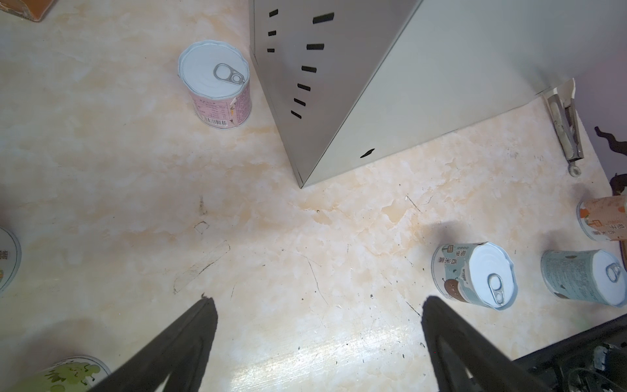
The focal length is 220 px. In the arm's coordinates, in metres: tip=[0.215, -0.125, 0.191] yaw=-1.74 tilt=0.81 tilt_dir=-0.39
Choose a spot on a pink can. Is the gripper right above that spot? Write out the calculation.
Pink can: at (217, 89)
Spot straight below the gripper: (280, 281)
Gap right in the picture ≈ -0.083 m
Gap up in the picture ≈ 0.192 m
Picture right, in the arm's axes = (cos(yaw), sin(yaw)) = (cos(-1.74), sin(-1.74)) = (-0.168, -0.986)
Picture up, in the arm's axes = (-sin(yaw), cos(yaw)) = (0.986, -0.168)
Move = gap right * picture right + gap up * picture up = -0.083 * (-0.168, -0.986) + 0.192 * (0.986, -0.168) = (0.203, 0.050) m
Target = tip + move = (0.215, -0.125) + (0.203, 0.050) = (0.418, -0.075) m
Length of the move = sqrt(0.203^2 + 0.050^2) = 0.209 m
Lined up (within 0.02 m)? 0.209 >= 0.02, so no
